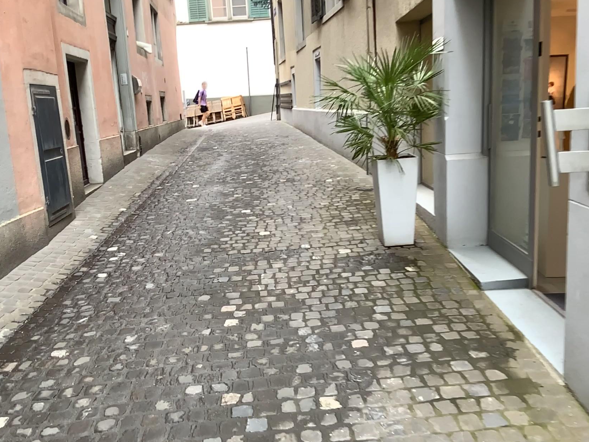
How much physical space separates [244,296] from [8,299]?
1.62 m

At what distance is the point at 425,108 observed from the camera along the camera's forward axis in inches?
164

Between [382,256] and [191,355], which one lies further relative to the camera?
[382,256]

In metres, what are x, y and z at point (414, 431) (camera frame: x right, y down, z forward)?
(0.48, 0.83, 2.26)

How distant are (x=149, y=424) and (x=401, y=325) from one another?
1.45 meters

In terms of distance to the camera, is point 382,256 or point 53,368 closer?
point 53,368

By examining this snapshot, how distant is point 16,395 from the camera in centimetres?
270

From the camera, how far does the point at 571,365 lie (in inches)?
96.2

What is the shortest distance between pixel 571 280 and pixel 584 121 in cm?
69

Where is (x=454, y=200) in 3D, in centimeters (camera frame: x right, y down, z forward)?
(121, -15, 428)

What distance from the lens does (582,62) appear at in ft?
7.08

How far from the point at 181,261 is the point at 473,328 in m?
2.35

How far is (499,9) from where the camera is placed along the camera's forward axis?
13.7 ft

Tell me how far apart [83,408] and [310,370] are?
3.49 ft

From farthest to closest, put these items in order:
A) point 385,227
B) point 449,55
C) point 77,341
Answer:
point 385,227 → point 449,55 → point 77,341

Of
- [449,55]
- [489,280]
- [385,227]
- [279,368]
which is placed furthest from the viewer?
[385,227]

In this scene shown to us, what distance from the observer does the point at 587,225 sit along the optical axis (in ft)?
7.07

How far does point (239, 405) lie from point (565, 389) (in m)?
1.42

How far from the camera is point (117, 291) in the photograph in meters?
3.95

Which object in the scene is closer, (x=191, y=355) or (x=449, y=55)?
(x=191, y=355)

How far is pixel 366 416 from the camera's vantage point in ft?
7.78

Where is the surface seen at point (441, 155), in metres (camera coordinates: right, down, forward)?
(1.13, -0.50, 4.38)

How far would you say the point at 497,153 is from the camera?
433cm
